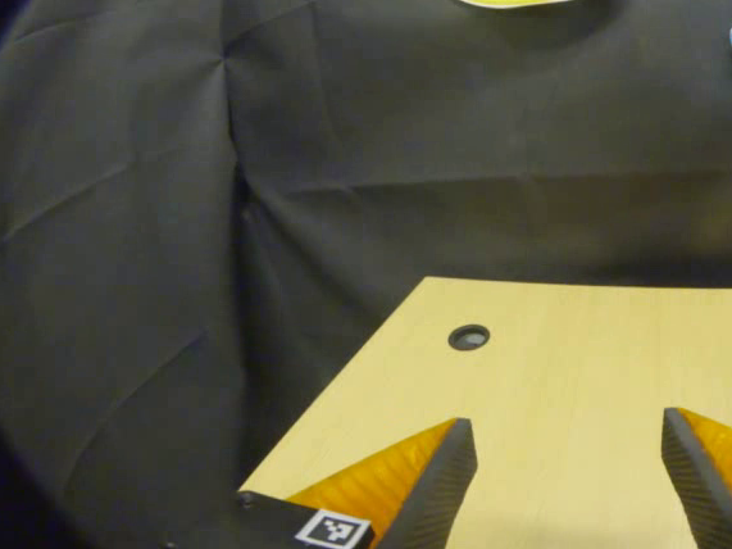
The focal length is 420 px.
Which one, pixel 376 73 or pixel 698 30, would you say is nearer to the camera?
pixel 698 30

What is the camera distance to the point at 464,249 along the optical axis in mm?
685

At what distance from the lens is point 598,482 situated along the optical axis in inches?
11.30

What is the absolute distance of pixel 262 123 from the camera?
31.72 inches

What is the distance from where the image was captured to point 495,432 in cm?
39.3

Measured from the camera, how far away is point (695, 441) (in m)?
0.085

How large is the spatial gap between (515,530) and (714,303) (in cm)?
44.4

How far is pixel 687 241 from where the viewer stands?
0.455 metres

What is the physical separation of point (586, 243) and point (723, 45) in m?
0.398

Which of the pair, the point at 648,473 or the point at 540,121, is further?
the point at 540,121

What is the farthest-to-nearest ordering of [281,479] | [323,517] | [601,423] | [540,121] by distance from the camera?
[540,121]
[281,479]
[601,423]
[323,517]

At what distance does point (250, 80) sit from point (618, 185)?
758mm

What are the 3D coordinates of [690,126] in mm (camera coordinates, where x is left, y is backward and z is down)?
(-402, -374, -225)

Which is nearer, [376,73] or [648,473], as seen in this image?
[648,473]

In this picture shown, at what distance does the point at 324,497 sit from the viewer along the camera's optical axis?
0.329 ft

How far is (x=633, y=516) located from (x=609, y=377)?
0.200 meters

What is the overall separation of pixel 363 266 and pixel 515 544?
25.50 inches

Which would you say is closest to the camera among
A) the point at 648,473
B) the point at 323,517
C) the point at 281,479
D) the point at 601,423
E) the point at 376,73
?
the point at 323,517

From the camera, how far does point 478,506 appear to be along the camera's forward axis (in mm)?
321

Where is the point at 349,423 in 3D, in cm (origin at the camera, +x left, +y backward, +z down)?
(3.6, -47.9, 20.2)

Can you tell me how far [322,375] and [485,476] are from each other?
81.2cm

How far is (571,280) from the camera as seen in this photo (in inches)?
23.73

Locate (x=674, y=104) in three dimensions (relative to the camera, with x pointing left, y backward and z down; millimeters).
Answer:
(-376, -373, -256)
